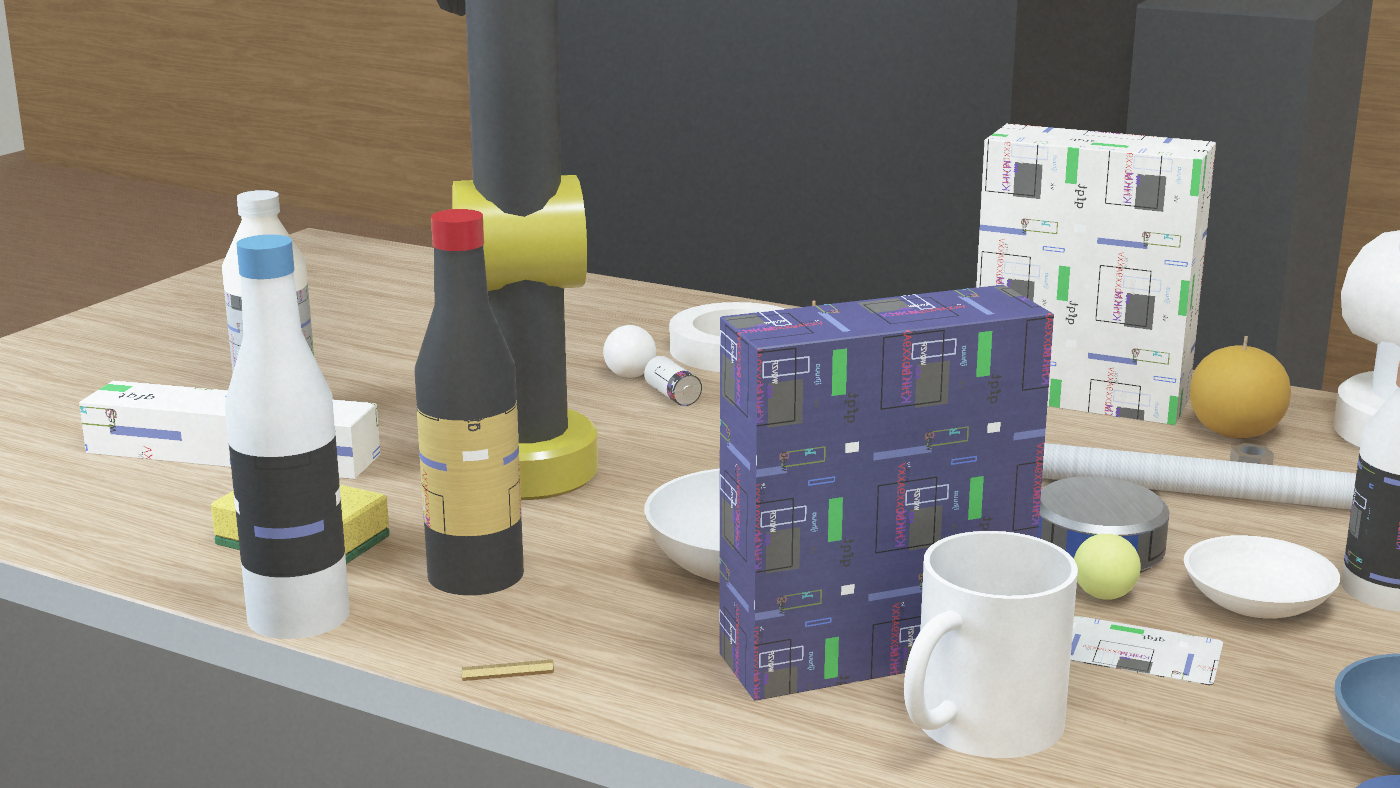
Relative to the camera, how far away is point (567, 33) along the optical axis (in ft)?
7.12

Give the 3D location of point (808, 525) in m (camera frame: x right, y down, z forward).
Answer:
(0.057, 0.070, 0.933)

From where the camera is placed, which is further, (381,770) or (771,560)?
(771,560)

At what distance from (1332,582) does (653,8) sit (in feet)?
4.18

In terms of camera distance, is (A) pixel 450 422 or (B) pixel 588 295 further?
(B) pixel 588 295

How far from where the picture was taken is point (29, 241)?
506.1 centimetres

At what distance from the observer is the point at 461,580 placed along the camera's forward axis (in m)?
1.07

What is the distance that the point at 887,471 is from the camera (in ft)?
3.08

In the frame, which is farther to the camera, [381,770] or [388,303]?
[388,303]

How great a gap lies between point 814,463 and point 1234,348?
511 mm

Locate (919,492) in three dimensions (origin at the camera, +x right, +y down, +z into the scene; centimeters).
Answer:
(11.8, 5.3, 95.0)

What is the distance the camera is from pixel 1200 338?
241.3 cm

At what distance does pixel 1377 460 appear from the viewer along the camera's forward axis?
1037mm

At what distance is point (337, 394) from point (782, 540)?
22.86 inches

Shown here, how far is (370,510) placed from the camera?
1131 mm

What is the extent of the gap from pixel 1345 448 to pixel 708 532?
19.42 inches

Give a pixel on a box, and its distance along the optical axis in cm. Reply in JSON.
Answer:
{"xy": [1102, 258], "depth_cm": 131.6}

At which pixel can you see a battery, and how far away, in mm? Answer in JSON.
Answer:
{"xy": [673, 380], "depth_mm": 1368}

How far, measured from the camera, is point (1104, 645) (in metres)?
1.02
